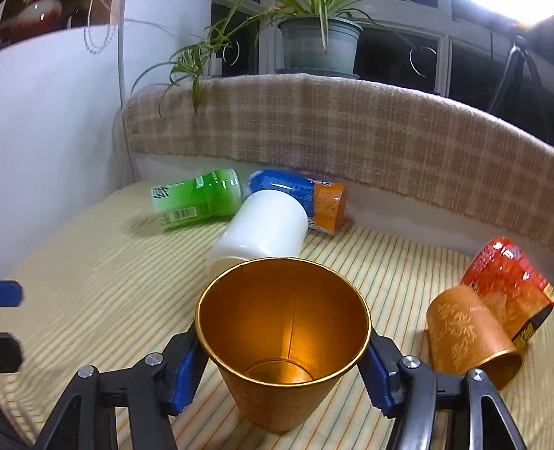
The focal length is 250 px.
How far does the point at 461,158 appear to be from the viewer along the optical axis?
222 mm

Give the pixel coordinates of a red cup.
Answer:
(509,276)

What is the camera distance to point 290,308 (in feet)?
0.416

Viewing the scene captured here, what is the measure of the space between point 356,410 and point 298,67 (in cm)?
44.5

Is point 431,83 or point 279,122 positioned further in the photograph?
point 431,83

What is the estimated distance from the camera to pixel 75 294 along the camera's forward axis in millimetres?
203

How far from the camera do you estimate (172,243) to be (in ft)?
0.954

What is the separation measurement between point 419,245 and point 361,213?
0.301ft

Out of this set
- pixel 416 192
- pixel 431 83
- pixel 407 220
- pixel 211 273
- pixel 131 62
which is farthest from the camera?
pixel 431 83

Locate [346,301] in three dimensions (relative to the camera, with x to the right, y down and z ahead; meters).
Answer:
(0.032, 0.035, 0.106)

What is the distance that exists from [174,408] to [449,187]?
1.061ft

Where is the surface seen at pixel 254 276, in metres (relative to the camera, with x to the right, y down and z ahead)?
(-0.011, 0.026, 0.121)

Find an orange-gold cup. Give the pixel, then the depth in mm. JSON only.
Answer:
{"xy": [284, 353], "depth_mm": 136}

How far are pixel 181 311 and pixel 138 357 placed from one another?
59mm

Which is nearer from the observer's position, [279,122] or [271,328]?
[271,328]

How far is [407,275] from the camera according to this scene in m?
0.243

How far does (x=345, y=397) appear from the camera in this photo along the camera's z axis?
0.136 meters

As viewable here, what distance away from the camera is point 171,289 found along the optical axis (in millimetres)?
224

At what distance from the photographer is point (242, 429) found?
117mm
